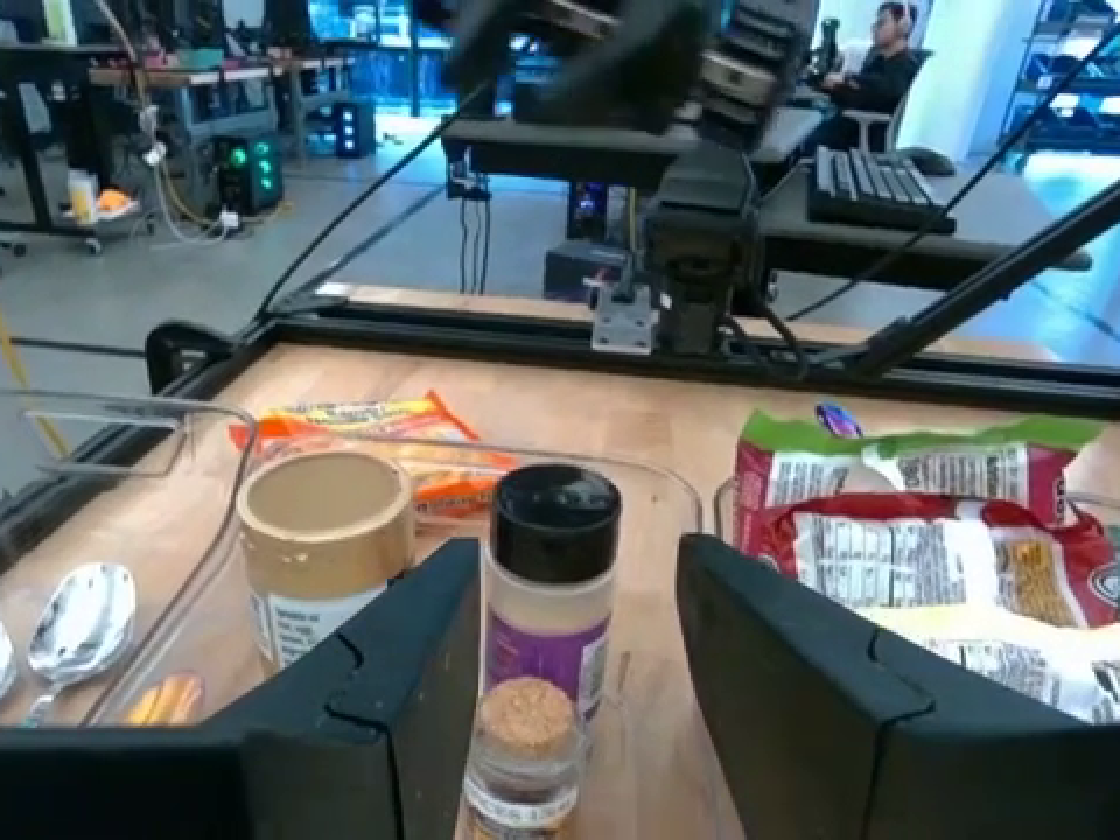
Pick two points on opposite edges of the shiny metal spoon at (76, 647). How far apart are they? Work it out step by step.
Physical size ≈ 3.6 cm
Edges: (35, 630), (113, 663)
Apparent size = sqrt((113 - 35)^2 + (663 - 630)^2) = 85 px
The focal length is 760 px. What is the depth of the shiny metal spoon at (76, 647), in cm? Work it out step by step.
Depth = focal length * physical size / apparent size = 760 * 3.6 / 85 = 32.2 cm
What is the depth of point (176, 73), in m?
3.97
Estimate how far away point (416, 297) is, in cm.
77.4
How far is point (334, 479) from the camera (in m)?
0.27
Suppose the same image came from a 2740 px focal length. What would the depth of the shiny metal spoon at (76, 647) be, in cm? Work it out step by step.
Depth = focal length * physical size / apparent size = 2740 * 3.6 / 85 = 116.0 cm
